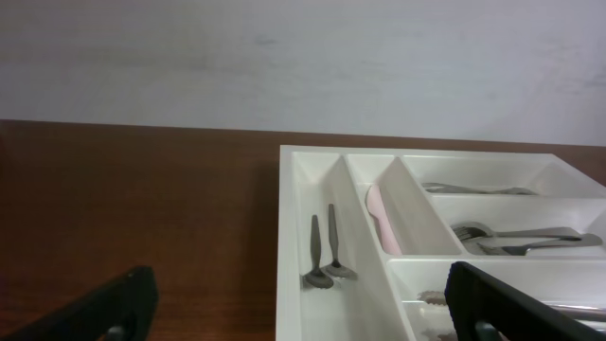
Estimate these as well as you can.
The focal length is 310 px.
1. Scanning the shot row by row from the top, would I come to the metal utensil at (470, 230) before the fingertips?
yes
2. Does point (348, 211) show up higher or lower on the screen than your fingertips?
higher
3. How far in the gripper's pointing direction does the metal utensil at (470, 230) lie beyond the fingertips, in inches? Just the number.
8.9
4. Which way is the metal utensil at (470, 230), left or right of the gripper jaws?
right
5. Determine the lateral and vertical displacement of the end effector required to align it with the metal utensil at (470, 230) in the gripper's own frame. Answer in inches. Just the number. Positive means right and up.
[7.8, -6.0]
